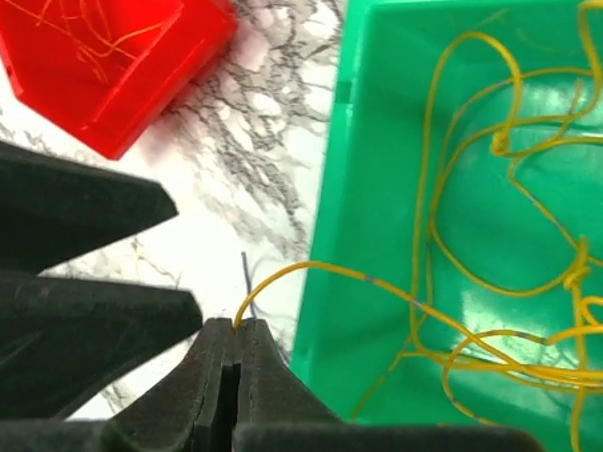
The camera sees the point at (x=598, y=43) at a depth of 16 centimetres.
Along the camera's viewing axis, the point at (x=591, y=80) is 20 centimetres out.
The z-distance from the camera to the point at (x=25, y=197) is 15 centimetres.
Measured point to point, the point at (x=25, y=156) and the point at (x=350, y=24) are 11 centimetres apart.
The distance between the camera and the point at (x=25, y=156) comes out to 14 centimetres.
